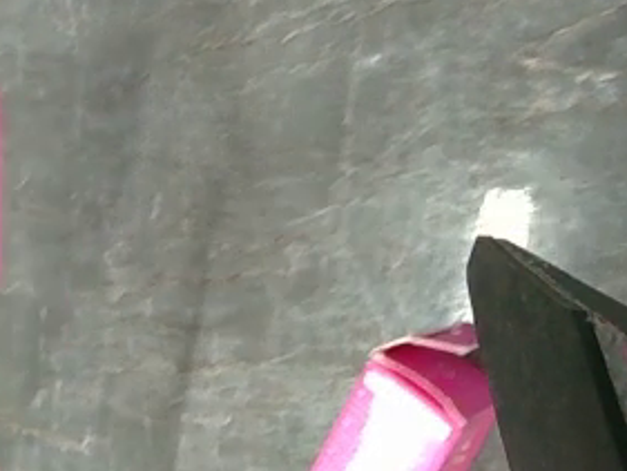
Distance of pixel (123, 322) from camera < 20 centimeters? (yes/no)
No.
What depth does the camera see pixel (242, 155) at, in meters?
0.322 meters, roughly.
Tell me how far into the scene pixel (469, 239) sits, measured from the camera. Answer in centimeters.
Depth: 27.7 centimeters.
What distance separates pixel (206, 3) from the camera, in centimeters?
I'd say 33.1 centimeters.
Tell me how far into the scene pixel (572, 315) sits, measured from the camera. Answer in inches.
Estimated at 4.4 inches.
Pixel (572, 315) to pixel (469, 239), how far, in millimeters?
Around 167 millimeters.
